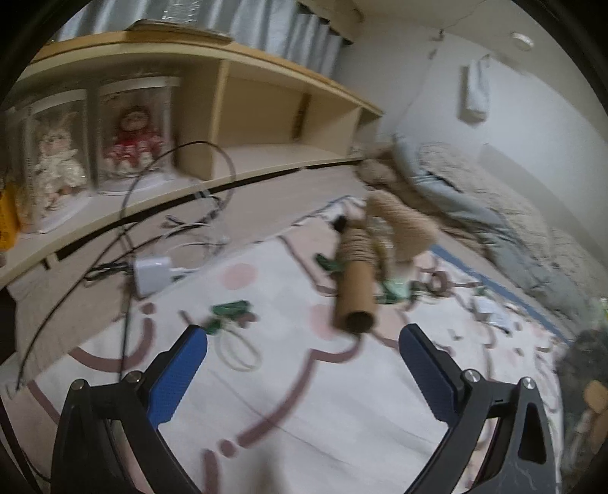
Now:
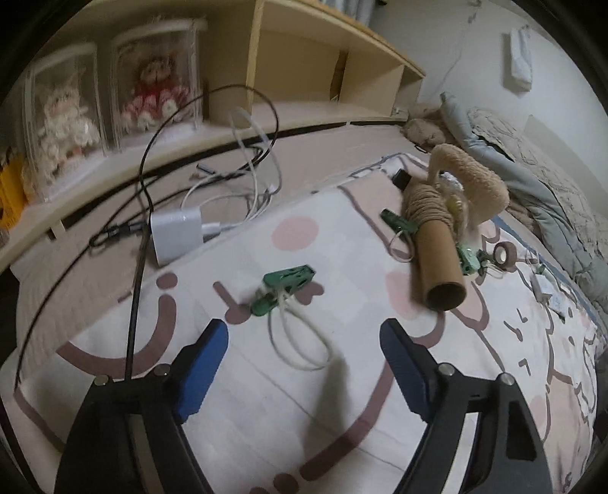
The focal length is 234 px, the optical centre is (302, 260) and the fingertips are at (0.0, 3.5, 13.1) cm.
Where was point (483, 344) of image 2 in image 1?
[400, 360]
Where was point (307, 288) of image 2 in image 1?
[245, 317]
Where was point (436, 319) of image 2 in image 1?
[353, 340]
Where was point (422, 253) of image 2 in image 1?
[342, 288]
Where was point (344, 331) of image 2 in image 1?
[272, 346]
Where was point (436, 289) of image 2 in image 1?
[350, 317]
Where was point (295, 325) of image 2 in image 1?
[234, 341]
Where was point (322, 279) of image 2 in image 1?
[257, 310]
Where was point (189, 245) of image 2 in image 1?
[162, 284]
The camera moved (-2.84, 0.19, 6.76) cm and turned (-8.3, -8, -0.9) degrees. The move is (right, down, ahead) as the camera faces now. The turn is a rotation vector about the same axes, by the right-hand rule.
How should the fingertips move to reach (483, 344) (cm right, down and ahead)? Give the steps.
Same point in image 1: (400, 360)
Lens distortion: too large to triangulate
Depth by eye ~ 17.0 cm
Right of the camera ~ 18.2 cm
Down from the camera ~ 8.4 cm
From the fingertips = (right, down, depth) - fingertips = (18.2, 8.4, 17.0) - (0.0, 3.5, 13.1) = (18.2, 4.9, 3.9) cm
Would the fingertips close on that exact spot? no
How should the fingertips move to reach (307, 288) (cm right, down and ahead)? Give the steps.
Same point in image 1: (245, 317)
Lens distortion: too large to triangulate
Depth by eye ~ 16.5 cm
Right of the camera = (x - centre x) * depth / focal length = (307 - 302) * 16.5 / 234 = 0.4 cm
Down from the camera = (y - centre y) * depth / focal length = (288 - 260) * 16.5 / 234 = 2.0 cm
From the fingertips = (right, down, depth) - fingertips = (0.4, 2.0, 16.5) - (0.0, 3.5, 13.1) = (0.4, -1.5, 3.4) cm
Would the fingertips close on that exact spot? no
